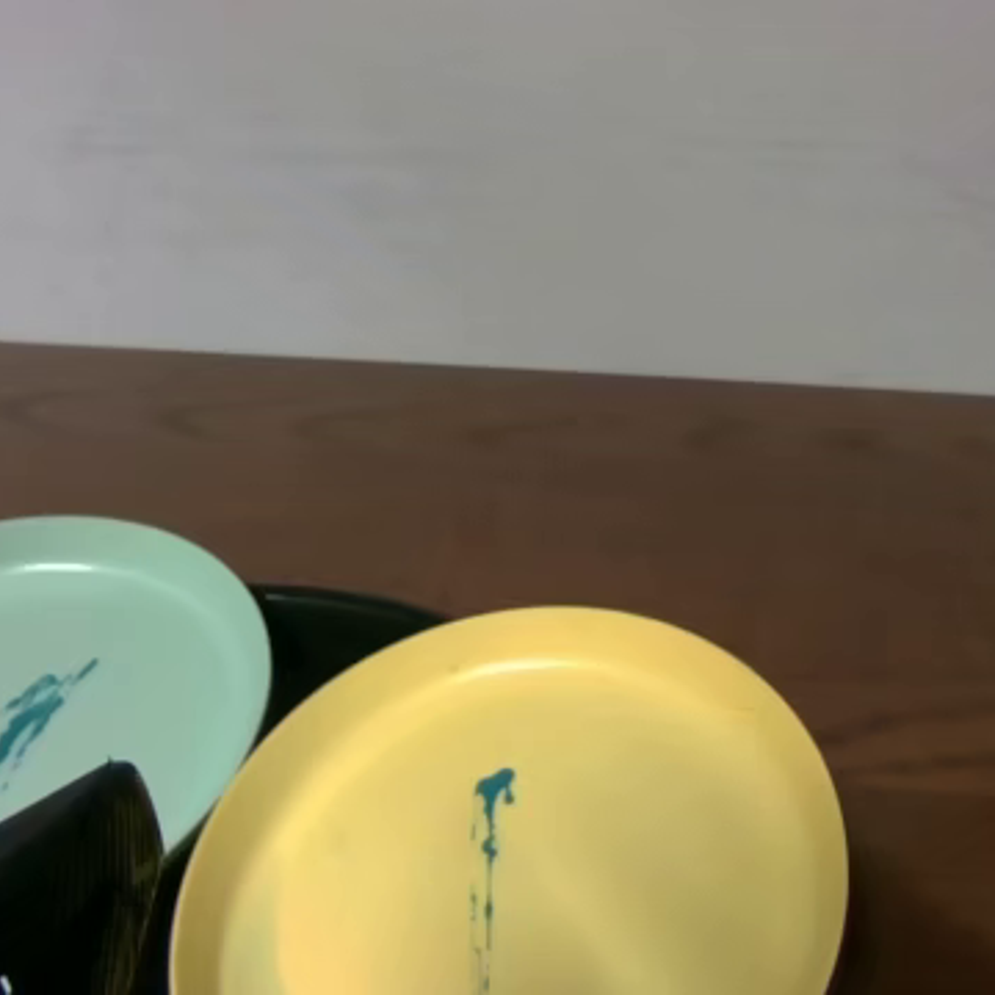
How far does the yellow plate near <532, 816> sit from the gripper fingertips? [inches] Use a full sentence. From the fingertips, the distance to the yellow plate near <532, 816> comes to 7 in.
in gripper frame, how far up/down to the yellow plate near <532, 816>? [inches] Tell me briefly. It's 5 in down.
